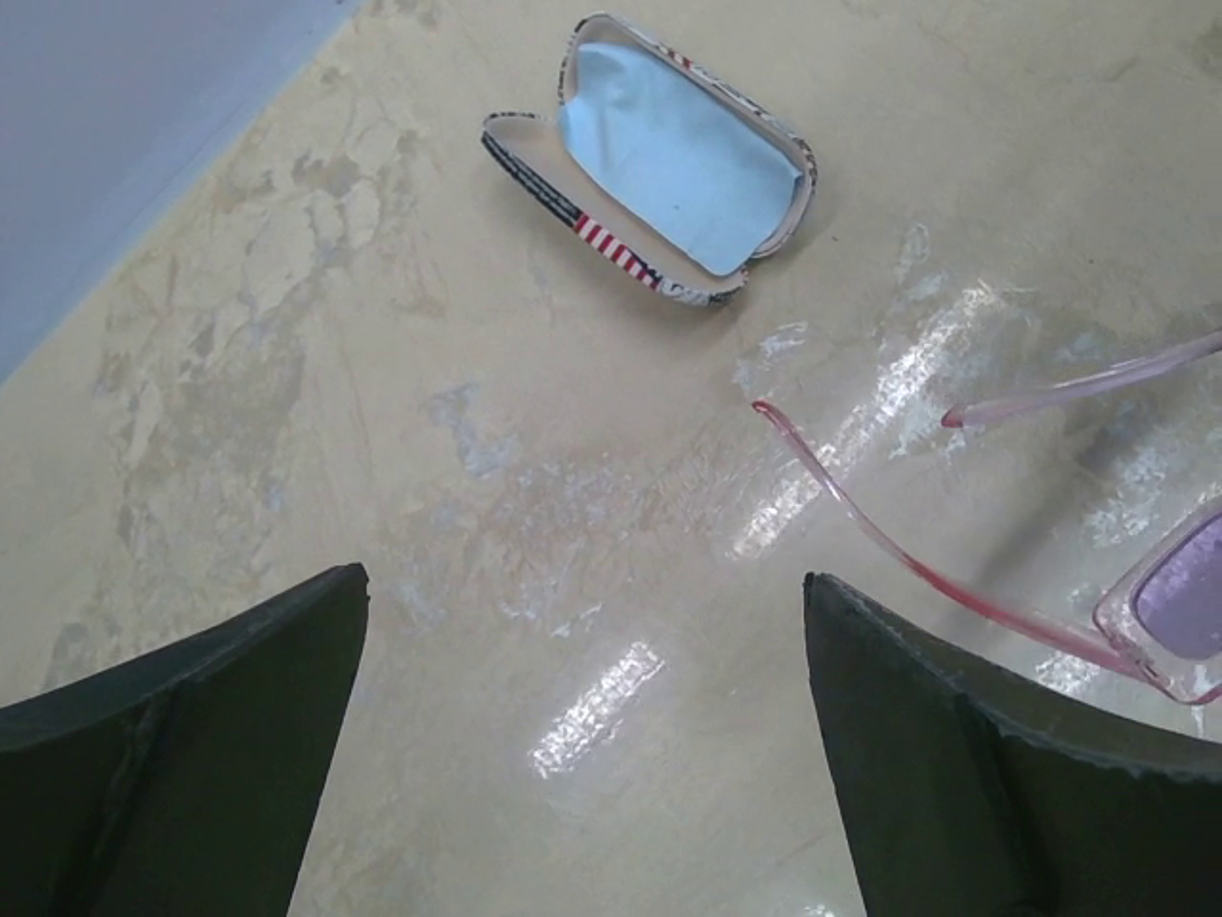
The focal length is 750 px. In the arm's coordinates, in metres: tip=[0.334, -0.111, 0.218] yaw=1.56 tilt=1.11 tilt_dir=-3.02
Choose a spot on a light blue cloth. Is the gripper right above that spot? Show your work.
Light blue cloth: pixel (659, 144)
Spot straight below the gripper: (713, 625)
Offset right in the image: about -0.018 m
Offset up in the image: about 0.241 m
Image right, in the arm's axes = (cos(yaw), sin(yaw)) = (cos(1.56), sin(1.56)) = (0.011, 1.000)
Image up, in the arm's axes = (-sin(yaw), cos(yaw)) = (-1.000, 0.011)
Move = offset right * image right + offset up * image up = -0.018 * (0.011, 1.000) + 0.241 * (-1.000, 0.011) = (-0.241, -0.015) m
Goal = tip + move = (0.334, -0.111) + (-0.241, -0.015) = (0.093, -0.126) m
Length of the move = sqrt((-0.241)^2 + (-0.015)^2) = 0.241 m
Lined up (within 0.02 m)? 0.241 >= 0.02, so no
